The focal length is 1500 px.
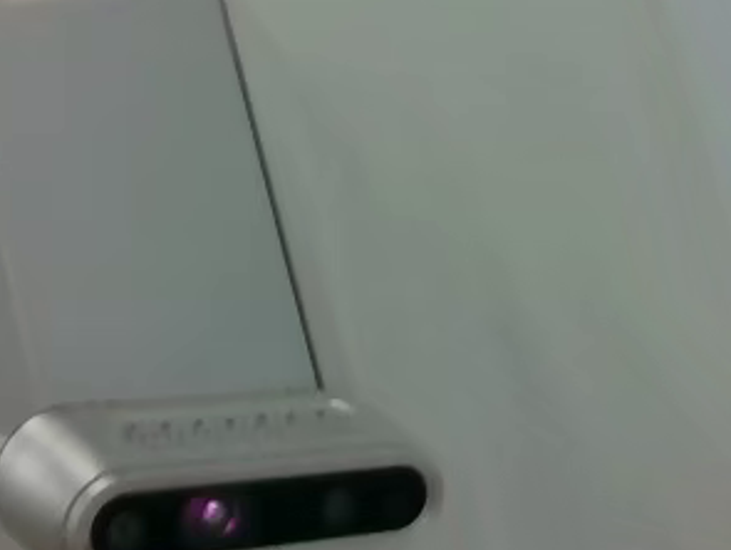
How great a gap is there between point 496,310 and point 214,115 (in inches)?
36.67

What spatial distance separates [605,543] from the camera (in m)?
1.224

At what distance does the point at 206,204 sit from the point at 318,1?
497 millimetres

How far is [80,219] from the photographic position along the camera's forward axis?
7.055 feet

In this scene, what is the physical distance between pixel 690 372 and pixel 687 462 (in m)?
0.068

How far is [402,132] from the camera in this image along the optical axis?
1.559 metres

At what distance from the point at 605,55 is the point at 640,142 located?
0.080m

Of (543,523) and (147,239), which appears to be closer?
(543,523)

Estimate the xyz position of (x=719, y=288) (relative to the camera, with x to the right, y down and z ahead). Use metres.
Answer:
(0.243, 0.009, 1.016)

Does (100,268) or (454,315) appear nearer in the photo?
(454,315)

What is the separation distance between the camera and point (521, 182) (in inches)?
51.30

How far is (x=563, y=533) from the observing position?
4.278ft

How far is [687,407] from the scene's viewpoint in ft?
3.529

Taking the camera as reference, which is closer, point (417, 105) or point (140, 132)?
point (417, 105)

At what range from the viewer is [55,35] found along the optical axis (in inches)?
87.75

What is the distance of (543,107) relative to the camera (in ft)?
4.079

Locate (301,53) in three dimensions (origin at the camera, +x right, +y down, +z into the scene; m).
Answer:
(-0.078, -0.272, 1.843)

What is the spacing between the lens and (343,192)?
1.756 metres

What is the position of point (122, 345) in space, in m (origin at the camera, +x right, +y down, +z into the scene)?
(-0.335, 0.098, 2.108)

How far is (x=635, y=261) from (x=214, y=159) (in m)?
1.157

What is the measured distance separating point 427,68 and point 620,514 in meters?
0.510
